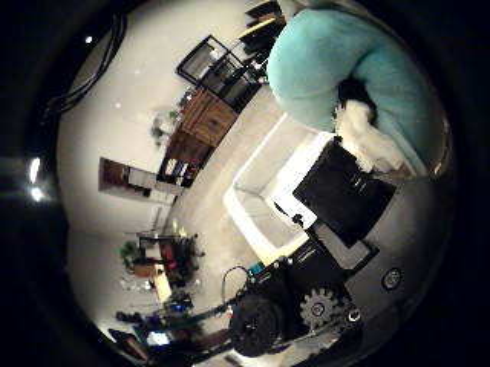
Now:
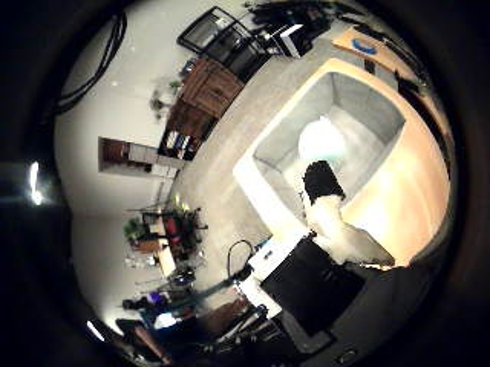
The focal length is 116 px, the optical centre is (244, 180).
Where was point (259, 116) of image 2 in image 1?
[252, 144]
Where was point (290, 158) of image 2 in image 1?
[273, 183]
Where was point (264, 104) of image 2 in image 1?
[256, 133]
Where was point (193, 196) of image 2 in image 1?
[191, 222]
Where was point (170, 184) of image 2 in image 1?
[168, 209]
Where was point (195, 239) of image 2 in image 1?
[191, 266]
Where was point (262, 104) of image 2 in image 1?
[255, 133]
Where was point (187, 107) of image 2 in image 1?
[186, 136]
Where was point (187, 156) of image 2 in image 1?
[185, 183]
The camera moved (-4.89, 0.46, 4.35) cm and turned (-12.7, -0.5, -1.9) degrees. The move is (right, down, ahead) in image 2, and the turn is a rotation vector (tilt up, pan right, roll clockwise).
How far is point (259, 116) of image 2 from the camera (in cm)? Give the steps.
Match in image 1: (252, 144)
Lens distortion: too large to triangulate
Depth by eye ≈ 144.4 cm
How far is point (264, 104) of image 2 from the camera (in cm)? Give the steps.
Match in image 1: (256, 133)
Lens distortion: too large to triangulate
Depth by eye ≈ 141.3 cm
